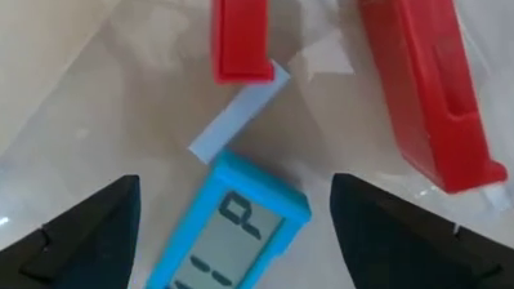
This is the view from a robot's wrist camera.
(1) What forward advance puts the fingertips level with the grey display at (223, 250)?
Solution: 2.2 cm.
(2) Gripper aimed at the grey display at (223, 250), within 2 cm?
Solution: No.
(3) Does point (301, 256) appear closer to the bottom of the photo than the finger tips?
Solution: Yes.
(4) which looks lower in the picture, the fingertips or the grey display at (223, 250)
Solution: The grey display at (223, 250).
